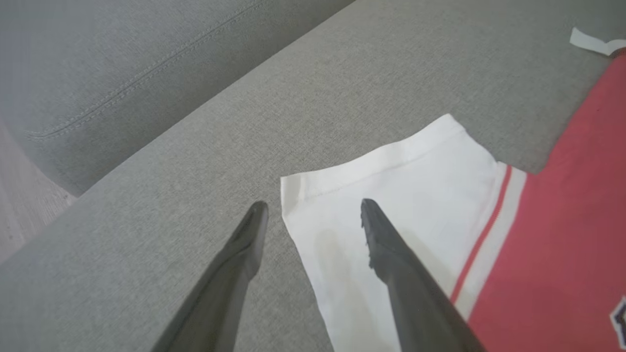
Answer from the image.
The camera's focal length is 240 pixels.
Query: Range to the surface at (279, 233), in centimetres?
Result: Around 15.1 centimetres.
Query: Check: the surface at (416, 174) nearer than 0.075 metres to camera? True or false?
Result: false
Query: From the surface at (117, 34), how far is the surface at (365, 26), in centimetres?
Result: Estimated: 28.4 centimetres.
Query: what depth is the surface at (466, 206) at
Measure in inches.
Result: I'd estimate 5.8 inches.
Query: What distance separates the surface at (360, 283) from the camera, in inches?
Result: Roughly 5.4 inches from the viewpoint.
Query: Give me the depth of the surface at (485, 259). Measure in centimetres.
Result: The camera is 13.5 centimetres from the surface at (485, 259).
